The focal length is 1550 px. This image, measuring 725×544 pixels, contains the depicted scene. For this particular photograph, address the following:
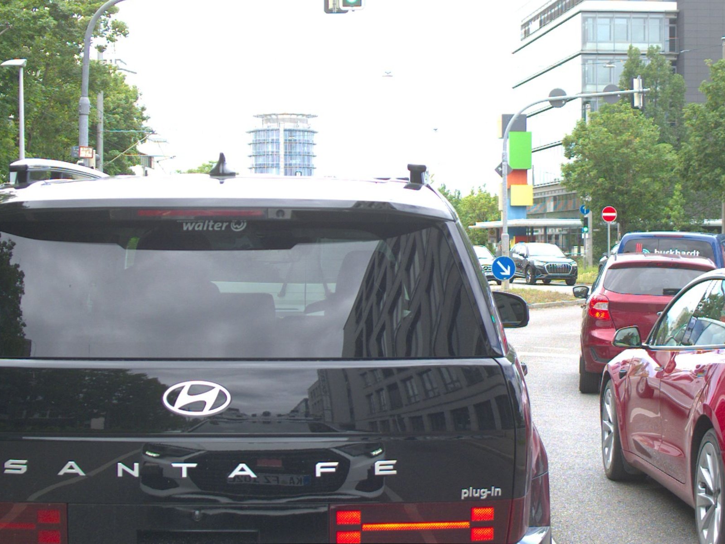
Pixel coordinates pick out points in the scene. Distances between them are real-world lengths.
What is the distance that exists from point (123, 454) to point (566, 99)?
43746 mm

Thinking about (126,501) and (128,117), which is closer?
(126,501)

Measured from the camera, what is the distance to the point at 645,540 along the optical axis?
324 inches

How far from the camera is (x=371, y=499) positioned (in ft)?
12.2

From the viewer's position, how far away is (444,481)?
373cm

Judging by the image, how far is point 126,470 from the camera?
147 inches

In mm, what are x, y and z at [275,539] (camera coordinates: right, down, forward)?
(-212, 649, 3794)

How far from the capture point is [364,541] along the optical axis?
3845 millimetres

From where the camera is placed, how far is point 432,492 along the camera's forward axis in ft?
12.1

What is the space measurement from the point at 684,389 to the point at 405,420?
462 centimetres

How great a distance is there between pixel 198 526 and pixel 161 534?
110 millimetres

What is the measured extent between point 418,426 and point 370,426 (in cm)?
12

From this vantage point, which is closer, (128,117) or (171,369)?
(171,369)

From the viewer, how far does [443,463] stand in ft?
12.4

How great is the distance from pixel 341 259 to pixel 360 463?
0.53 metres

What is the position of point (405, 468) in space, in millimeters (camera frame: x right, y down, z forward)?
(106, 475, 3773)

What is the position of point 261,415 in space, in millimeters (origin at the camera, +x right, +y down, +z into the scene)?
(-238, 337, 3679)

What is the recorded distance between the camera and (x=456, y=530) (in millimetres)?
3769

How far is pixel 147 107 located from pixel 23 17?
36.0 meters

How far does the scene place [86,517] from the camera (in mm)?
3756

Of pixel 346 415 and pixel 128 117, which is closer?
pixel 346 415
